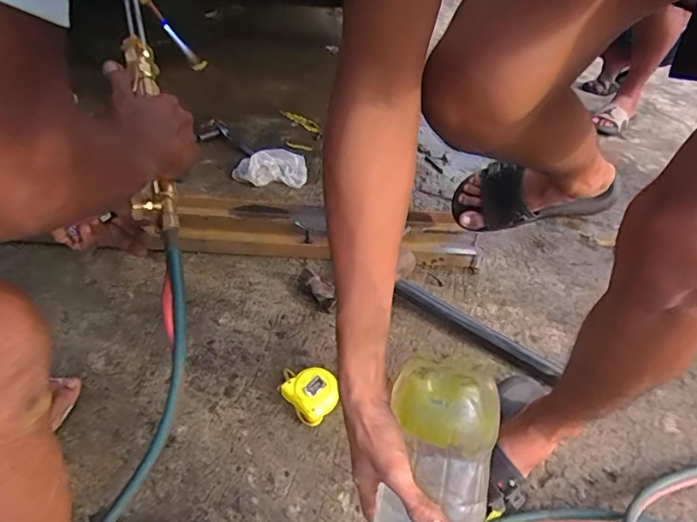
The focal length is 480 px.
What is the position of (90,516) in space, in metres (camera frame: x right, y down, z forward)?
(-0.353, 0.349, 0.653)

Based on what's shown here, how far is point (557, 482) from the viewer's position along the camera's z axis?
69.6cm

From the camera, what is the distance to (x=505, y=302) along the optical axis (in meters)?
0.961

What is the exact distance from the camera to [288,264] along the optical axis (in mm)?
1003

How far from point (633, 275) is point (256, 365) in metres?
0.618

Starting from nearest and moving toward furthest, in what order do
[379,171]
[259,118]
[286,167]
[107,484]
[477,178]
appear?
1. [379,171]
2. [107,484]
3. [477,178]
4. [286,167]
5. [259,118]

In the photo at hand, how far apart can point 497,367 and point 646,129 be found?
136.8 cm

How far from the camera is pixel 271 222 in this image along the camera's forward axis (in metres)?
1.107

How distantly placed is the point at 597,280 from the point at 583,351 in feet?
2.044

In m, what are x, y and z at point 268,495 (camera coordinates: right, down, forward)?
(-0.113, 0.332, 0.676)

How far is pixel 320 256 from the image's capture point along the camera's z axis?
1.013 meters

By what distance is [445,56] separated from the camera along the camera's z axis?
38.7 cm

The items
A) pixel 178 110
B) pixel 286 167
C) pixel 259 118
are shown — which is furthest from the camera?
pixel 259 118

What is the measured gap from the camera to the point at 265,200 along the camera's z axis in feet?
3.895

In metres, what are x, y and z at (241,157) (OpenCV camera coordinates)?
(-0.296, -0.289, 1.328)

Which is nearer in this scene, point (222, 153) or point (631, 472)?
point (631, 472)

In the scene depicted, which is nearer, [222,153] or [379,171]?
[379,171]

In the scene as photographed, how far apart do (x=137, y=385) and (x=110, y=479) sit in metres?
0.144

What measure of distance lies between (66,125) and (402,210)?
23.8 centimetres

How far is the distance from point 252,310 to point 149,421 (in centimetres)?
25.9

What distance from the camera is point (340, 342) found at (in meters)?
0.404

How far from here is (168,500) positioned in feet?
2.209

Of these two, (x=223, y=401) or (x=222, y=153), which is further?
(x=222, y=153)
